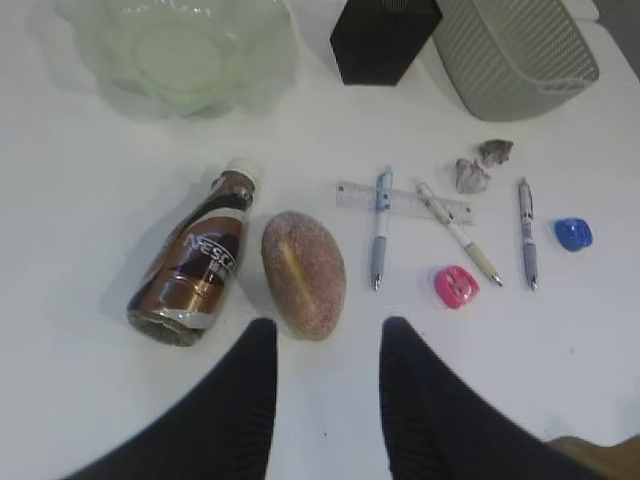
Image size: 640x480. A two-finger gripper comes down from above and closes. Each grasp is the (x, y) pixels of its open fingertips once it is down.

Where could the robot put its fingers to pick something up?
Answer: [[437, 261], [470, 314]]

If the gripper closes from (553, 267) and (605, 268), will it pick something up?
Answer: No

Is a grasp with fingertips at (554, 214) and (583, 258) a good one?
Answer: Yes

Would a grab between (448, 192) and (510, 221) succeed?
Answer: No

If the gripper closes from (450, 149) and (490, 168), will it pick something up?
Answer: No

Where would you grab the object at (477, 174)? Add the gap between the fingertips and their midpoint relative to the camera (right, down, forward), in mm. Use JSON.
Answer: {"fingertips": [[443, 175], [492, 185]], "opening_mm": 66, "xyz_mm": [167, -49, 559]}

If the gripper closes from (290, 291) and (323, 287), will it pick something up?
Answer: No

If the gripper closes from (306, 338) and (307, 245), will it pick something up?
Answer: No

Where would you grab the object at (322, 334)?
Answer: [[251, 286], [346, 260]]

